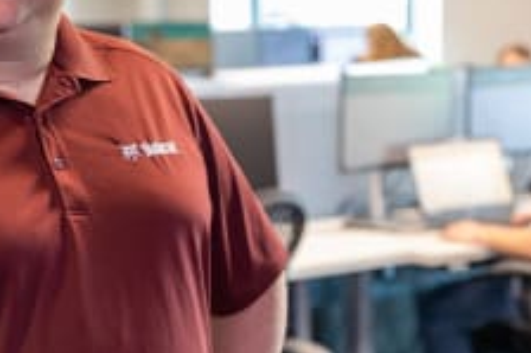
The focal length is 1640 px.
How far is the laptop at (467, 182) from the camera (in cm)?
478.1
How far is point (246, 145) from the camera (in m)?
4.477
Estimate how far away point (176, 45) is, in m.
6.812
